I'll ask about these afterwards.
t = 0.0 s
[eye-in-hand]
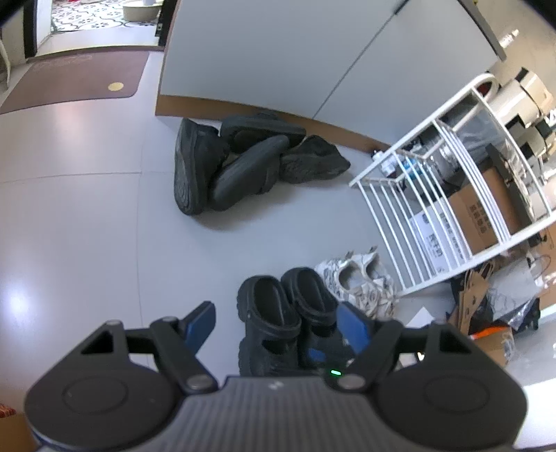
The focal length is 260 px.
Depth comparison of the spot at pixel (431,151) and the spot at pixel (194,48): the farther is the spot at pixel (431,151).
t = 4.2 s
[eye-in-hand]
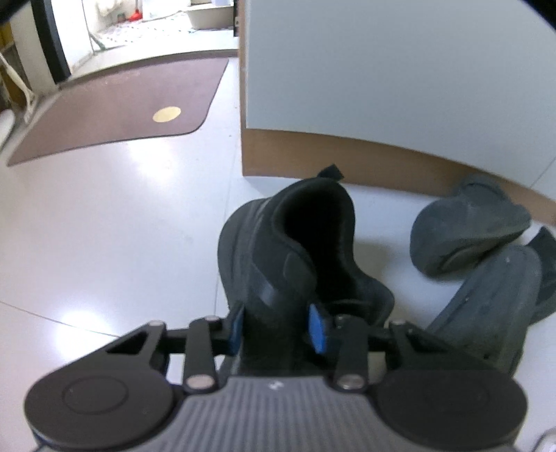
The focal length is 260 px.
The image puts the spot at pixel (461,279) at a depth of 29.9 cm.
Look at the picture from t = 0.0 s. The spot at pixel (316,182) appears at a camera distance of 78.7 cm.
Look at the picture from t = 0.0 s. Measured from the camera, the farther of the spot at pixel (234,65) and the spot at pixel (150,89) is the spot at pixel (150,89).
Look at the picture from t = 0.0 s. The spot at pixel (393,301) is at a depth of 58.9 cm.
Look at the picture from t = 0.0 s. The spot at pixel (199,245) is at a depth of 54.9 cm.
